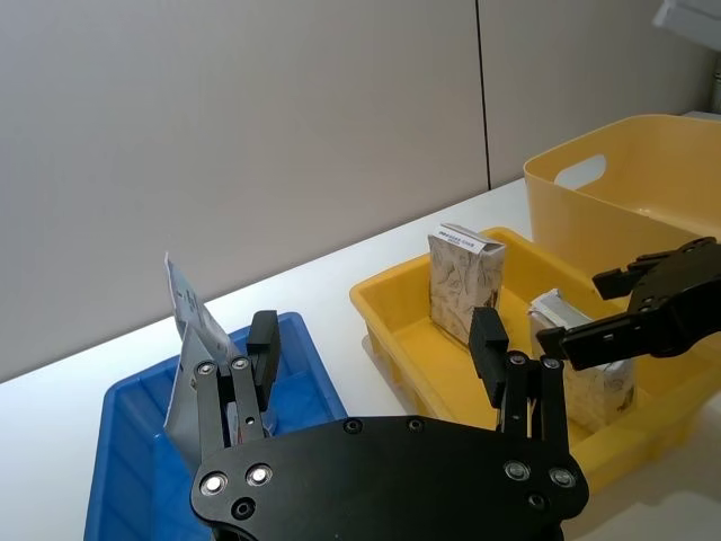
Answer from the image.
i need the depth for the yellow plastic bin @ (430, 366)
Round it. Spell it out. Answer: Forty-two centimetres.
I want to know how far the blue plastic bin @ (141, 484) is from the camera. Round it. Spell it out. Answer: Thirty-six centimetres.
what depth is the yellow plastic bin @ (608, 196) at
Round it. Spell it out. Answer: Fifty-six centimetres.
